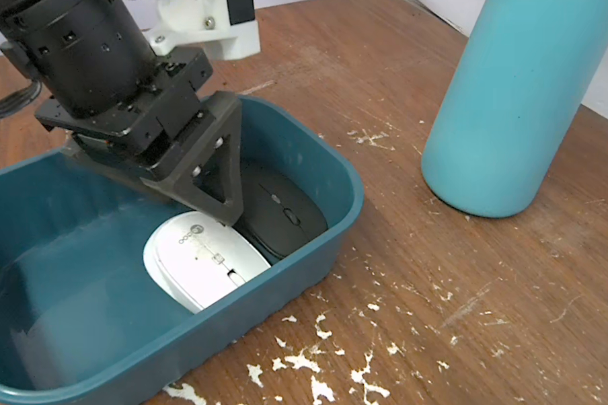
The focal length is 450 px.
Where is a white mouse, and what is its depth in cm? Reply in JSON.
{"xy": [199, 260], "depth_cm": 28.7}
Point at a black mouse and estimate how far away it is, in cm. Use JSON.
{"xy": [284, 221], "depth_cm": 32.4}
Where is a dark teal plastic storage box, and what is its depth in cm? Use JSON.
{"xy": [69, 338], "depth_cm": 27.7}
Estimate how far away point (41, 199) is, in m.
0.304
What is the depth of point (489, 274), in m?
0.344
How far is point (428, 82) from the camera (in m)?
0.537
